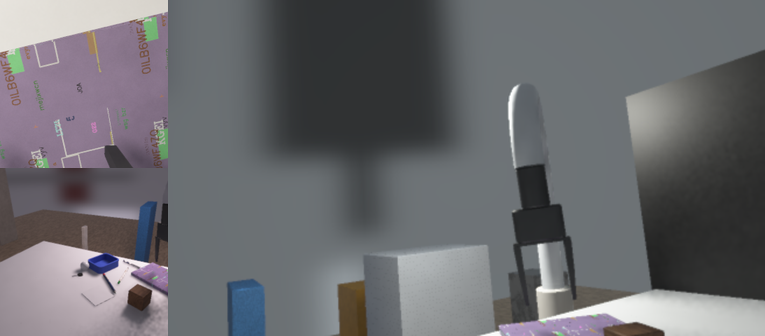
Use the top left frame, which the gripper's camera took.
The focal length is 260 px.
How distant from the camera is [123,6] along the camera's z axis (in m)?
0.200

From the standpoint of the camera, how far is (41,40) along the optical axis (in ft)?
0.630

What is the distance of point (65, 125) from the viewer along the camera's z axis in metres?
0.201

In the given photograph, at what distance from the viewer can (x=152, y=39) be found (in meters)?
0.198

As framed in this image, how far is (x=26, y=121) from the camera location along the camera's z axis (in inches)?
7.60

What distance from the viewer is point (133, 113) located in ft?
0.693

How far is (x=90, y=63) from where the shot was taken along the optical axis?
193mm

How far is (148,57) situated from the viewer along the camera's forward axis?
0.202 m
